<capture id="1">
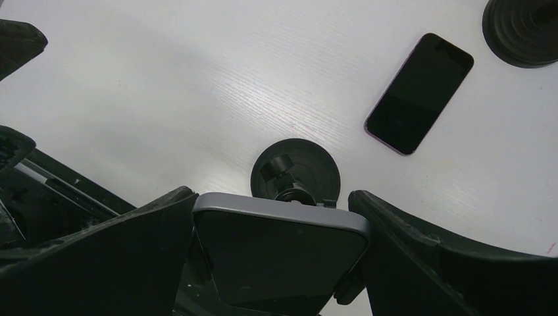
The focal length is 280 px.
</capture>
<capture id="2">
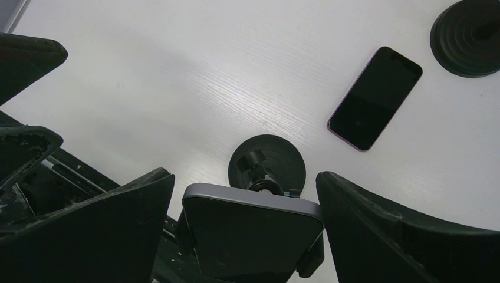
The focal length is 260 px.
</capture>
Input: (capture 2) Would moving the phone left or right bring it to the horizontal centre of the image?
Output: Left
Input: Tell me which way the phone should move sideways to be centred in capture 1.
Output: Left
